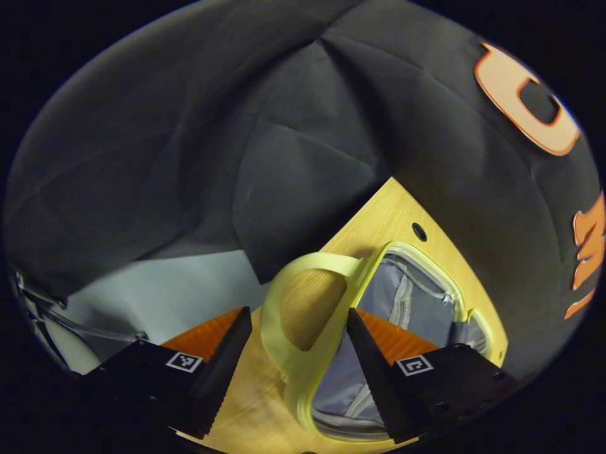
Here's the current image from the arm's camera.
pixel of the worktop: x=379, y=221
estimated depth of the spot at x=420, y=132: 34.0 centimetres
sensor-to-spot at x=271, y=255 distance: 72.0 centimetres
